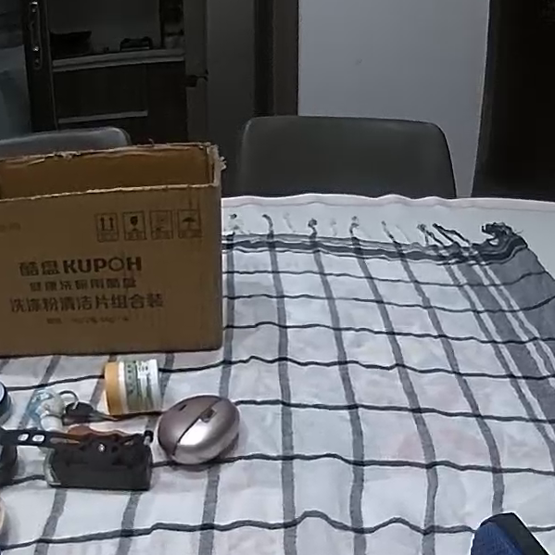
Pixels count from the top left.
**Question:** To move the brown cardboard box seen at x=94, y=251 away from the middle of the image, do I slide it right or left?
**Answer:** Left.

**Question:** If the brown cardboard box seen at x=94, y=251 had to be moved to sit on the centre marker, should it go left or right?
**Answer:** Right.

